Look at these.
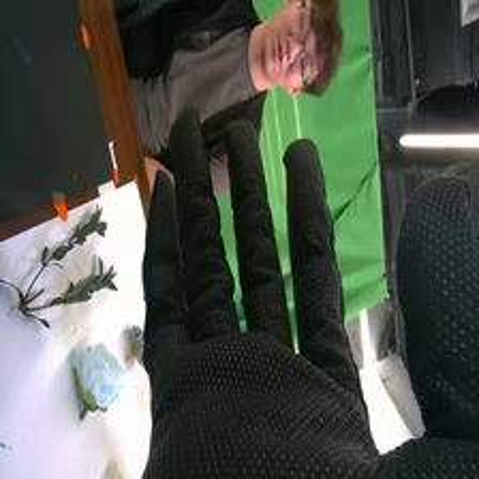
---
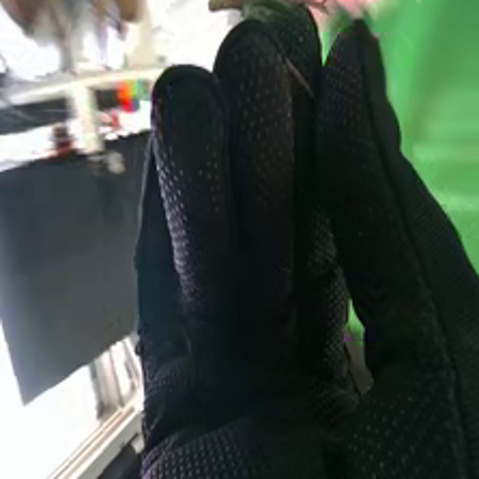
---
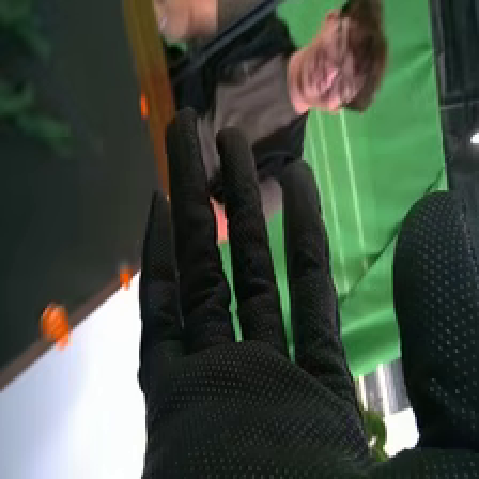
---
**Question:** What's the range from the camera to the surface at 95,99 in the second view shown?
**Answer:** 23.8 inches

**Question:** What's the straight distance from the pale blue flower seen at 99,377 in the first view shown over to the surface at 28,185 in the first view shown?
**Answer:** 4.5 inches

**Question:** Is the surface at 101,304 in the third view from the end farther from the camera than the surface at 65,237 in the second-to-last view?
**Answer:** nope

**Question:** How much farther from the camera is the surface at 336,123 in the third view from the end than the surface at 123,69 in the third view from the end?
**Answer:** 44.4 inches

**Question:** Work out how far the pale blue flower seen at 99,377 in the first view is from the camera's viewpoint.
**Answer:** 8.8 inches

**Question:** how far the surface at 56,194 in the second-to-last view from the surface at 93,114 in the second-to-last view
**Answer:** 6.2 inches

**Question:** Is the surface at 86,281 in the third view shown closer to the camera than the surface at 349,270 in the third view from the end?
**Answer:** yep

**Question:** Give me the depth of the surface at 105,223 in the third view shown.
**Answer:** 9.8 inches

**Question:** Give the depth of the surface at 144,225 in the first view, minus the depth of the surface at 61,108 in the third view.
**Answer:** 8.9 inches

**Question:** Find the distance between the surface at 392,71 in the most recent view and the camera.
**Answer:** 54.9 inches

